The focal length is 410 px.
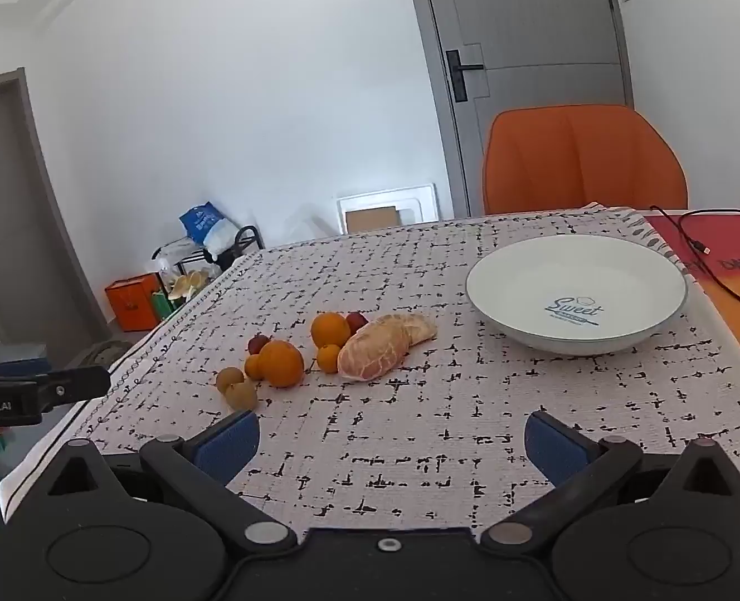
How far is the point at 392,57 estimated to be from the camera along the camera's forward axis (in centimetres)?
159.0

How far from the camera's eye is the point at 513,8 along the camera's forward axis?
1354mm

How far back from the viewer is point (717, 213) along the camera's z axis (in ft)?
1.610

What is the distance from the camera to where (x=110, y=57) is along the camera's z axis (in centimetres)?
178.7

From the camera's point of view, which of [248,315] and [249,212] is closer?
[248,315]

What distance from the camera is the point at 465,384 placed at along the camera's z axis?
30.8 centimetres

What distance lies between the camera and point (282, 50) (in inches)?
65.49

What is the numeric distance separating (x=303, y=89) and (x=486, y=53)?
2.736 ft

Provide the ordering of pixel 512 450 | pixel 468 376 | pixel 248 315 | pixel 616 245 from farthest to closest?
pixel 248 315, pixel 616 245, pixel 468 376, pixel 512 450

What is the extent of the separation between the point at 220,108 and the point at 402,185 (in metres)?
1.009

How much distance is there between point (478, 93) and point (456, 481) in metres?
1.718

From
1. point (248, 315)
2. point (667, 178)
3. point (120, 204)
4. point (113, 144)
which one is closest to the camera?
point (248, 315)

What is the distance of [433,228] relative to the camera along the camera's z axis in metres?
0.641

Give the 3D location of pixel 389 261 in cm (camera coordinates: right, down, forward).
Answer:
(2.5, -5.2, 55.0)

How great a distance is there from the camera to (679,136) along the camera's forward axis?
1064 mm

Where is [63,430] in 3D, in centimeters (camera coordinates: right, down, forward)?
(-35.5, 14.4, 36.5)

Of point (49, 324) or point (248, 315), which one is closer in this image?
point (248, 315)

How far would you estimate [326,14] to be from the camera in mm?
1542

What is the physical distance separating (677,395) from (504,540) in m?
0.268

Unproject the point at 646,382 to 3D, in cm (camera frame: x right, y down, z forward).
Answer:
(20.2, 5.9, 25.2)

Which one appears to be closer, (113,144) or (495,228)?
(495,228)

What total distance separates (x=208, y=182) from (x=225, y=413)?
2021 mm

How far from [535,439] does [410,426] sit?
17.8cm
